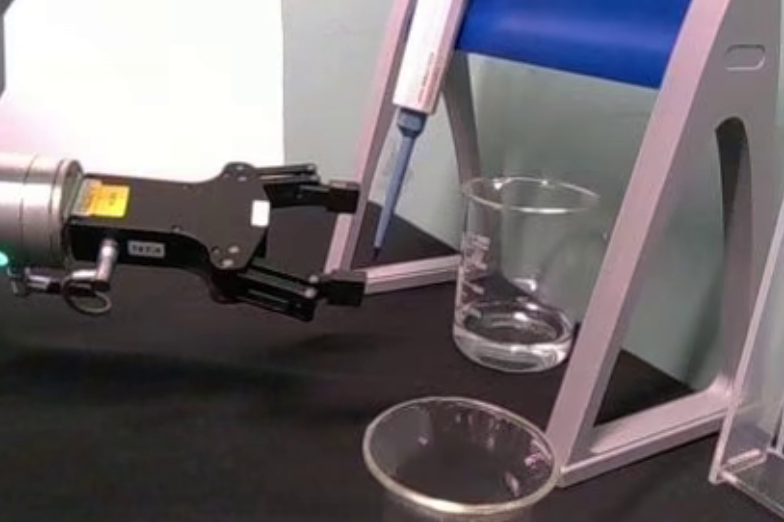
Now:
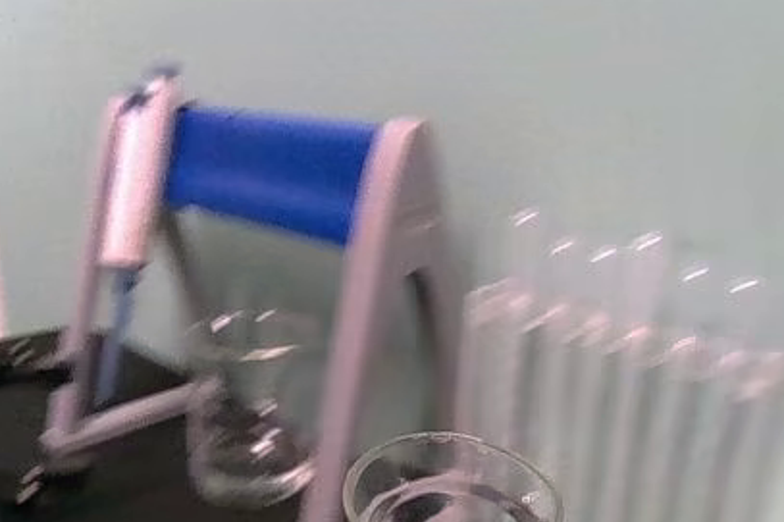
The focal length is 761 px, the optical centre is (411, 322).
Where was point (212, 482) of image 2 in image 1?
[473, 341]
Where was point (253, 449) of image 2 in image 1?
[516, 316]
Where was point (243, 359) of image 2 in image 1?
[522, 210]
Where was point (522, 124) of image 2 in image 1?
out of view
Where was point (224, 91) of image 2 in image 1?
out of view
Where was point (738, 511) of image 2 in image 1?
out of view
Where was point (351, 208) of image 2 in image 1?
[667, 42]
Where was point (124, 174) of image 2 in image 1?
[423, 16]
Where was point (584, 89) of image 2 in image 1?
out of view
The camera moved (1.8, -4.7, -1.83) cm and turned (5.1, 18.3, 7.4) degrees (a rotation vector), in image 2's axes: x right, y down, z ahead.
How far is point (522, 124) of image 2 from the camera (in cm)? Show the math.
Same point in image 1: out of view, so can't triangulate
Depth by eye ≈ 44.6 cm
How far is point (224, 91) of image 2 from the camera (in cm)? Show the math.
Same point in image 1: out of view, so can't triangulate
Depth by eye ≈ 62.0 cm
